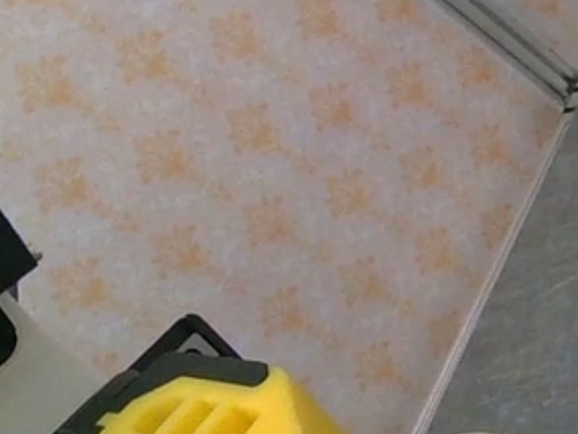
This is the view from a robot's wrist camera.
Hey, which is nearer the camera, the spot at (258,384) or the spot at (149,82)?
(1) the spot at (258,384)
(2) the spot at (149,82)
1

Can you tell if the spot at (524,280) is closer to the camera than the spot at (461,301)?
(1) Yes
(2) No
1

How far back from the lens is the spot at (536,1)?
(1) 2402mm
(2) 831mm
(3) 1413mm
2

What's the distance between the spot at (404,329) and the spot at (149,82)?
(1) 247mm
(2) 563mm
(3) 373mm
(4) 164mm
3

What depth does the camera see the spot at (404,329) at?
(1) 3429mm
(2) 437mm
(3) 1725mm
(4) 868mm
4

